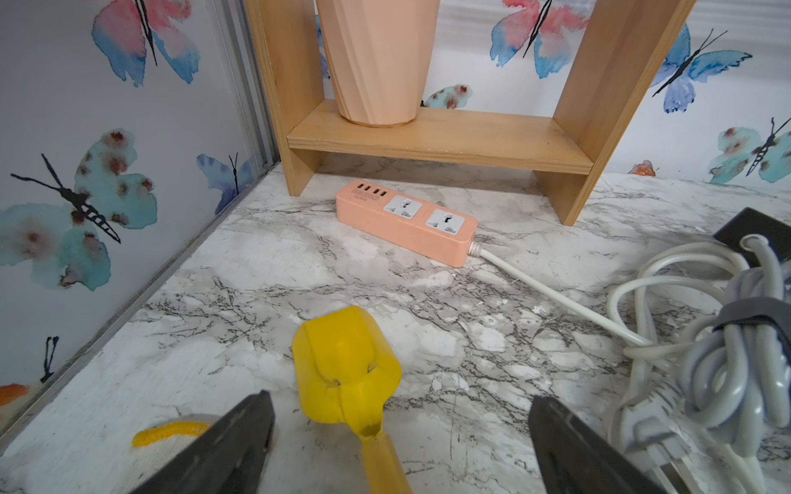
Aligning the TCP with the yellow scoop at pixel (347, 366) requires a shift to the left.
